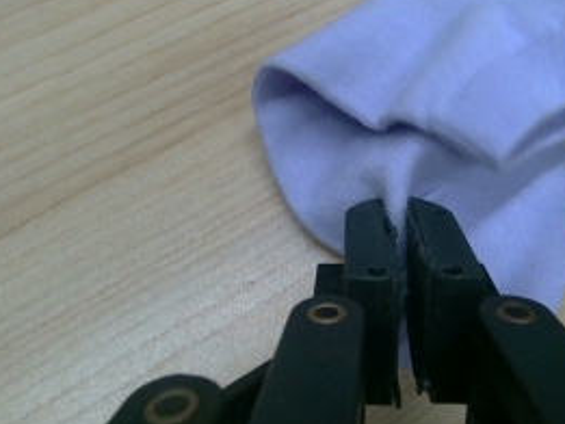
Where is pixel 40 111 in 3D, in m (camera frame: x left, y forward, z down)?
(0.065, 0.137, -0.027)

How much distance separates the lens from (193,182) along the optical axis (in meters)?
0.13

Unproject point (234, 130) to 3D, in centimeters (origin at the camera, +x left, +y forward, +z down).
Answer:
(1.2, 13.0, -2.2)

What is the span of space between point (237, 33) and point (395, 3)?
54mm

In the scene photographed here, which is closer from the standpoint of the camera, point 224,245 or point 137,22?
point 224,245

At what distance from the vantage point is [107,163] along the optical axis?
0.13 m

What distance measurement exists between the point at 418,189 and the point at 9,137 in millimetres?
108

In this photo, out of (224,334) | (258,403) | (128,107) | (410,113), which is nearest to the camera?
(258,403)

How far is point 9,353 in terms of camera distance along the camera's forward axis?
116 millimetres

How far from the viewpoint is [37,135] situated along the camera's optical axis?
0.14 m

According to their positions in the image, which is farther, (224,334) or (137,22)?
(137,22)

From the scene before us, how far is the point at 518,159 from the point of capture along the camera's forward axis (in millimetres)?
92

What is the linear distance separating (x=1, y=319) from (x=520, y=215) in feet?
0.40

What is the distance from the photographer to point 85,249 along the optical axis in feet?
0.40

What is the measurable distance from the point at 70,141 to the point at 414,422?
0.11 meters

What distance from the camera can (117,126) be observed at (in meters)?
0.13

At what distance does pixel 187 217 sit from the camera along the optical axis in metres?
0.12

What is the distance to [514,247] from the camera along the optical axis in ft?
0.31

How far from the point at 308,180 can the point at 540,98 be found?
2.07 inches

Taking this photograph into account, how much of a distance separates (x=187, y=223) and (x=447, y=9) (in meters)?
0.08

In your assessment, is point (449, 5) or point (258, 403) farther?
point (449, 5)

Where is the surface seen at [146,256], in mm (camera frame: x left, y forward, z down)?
(33, 121, 11)

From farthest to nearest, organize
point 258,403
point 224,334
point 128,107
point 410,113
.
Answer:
1. point 128,107
2. point 224,334
3. point 410,113
4. point 258,403
